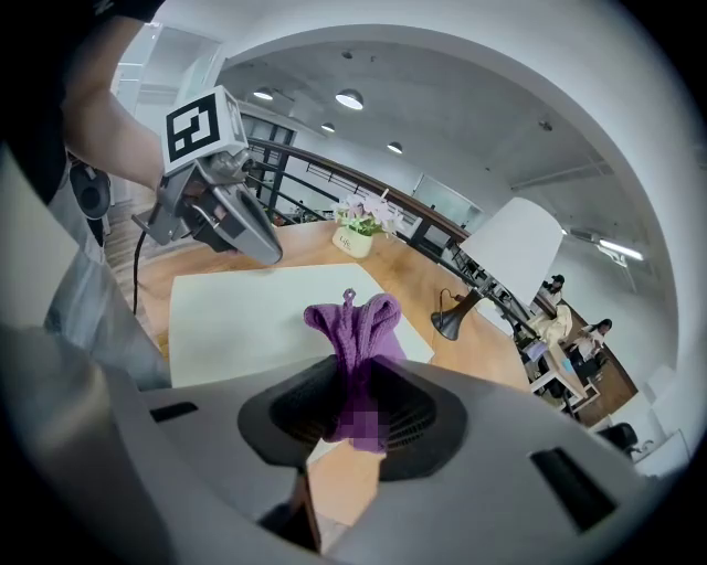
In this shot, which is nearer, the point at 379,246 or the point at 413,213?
the point at 379,246

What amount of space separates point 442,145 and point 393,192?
15.901 ft

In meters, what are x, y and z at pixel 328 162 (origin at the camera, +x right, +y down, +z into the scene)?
(-0.200, -0.846, 1.066)

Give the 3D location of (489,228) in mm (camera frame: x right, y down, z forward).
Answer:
(288, -107, 296)

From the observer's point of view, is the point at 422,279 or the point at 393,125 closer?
the point at 422,279

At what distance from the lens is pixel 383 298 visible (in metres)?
0.115

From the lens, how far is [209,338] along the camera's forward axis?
0.428ft

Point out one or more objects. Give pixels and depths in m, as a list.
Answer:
- purple cloth (354, 330): 0.108 m

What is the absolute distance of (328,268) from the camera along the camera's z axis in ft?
1.033

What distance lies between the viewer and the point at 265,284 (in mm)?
219

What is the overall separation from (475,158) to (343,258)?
220.09 inches

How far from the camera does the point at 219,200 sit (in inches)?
4.82

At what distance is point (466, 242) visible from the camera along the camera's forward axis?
0.348 meters

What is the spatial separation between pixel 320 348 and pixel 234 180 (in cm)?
21.9

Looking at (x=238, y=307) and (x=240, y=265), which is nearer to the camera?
(x=238, y=307)

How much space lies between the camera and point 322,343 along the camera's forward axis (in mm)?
189

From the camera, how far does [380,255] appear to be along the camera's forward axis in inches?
25.01

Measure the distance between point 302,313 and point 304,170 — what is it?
7.323 m
